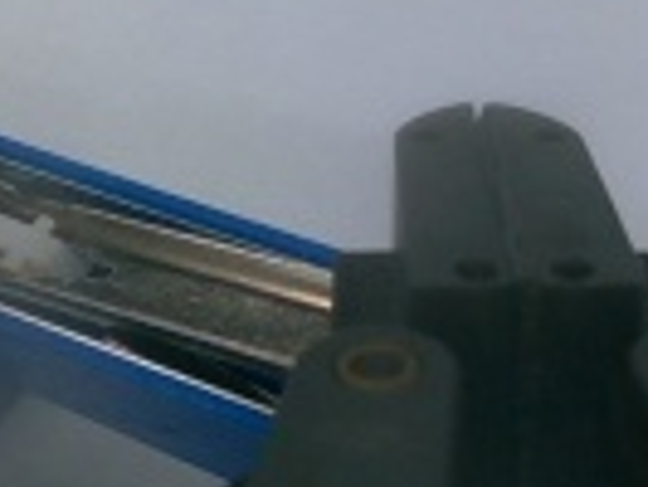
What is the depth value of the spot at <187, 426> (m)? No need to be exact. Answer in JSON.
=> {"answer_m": 0.12}
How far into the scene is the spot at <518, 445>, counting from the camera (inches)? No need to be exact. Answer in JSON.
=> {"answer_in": 3}
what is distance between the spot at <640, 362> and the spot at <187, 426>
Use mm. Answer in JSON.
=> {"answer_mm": 60}
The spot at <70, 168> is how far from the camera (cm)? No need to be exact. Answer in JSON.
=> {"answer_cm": 13}
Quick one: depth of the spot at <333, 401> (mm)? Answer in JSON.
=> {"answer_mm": 67}
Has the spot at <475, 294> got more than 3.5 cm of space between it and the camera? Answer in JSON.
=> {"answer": true}
